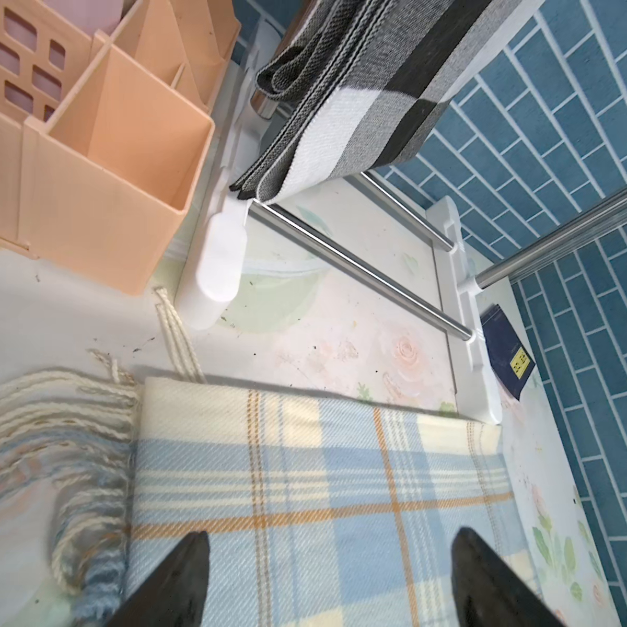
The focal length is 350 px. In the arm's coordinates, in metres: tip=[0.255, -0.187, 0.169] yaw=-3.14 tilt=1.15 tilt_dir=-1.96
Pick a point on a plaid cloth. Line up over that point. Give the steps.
Plaid cloth: at (332, 492)
Going straight down, the gripper lands at: (158, 547)
Gap right in the picture ~ 0.119 m
Gap up in the picture ~ 0.036 m
Picture right, in the arm's axes = (cos(yaw), sin(yaw)) = (cos(-3.14), sin(-3.14)) = (-1.000, -0.002)
Picture up, in the arm's axes = (-sin(yaw), cos(yaw)) = (0.002, -1.000)
Move = gap right * picture right + gap up * picture up = 0.119 * (-1.000, -0.002) + 0.036 * (0.002, -1.000) = (-0.119, -0.036) m
Target = tip + move = (0.255, -0.187) + (-0.119, -0.036) = (0.136, -0.223) m
Length of the move = sqrt((-0.119)**2 + (-0.036)**2) = 0.124 m
Lined up to begin with (within 0.02 m)? 0.124 >= 0.02, so no
